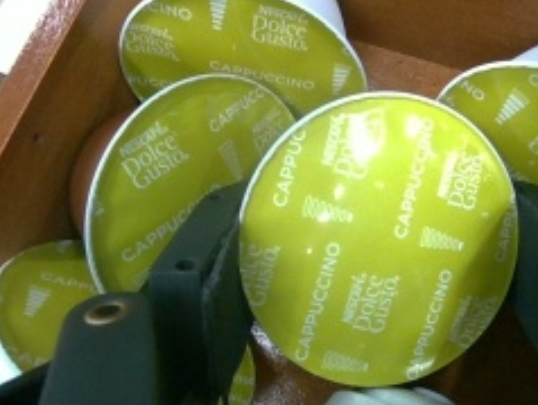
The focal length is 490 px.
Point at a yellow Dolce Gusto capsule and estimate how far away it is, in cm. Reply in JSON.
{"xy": [378, 211], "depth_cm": 7.7}
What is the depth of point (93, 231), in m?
0.08
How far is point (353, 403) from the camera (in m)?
0.08
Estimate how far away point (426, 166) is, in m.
0.08
